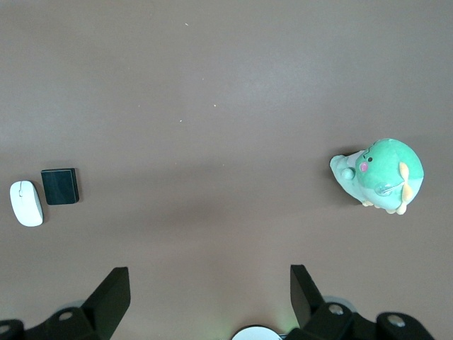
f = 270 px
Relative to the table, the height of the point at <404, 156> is 17.3 cm.
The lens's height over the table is 61.9 cm.
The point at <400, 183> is 18.2 cm above the table.
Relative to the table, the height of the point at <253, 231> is 0.0 cm.
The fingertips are 47.0 cm off the table.
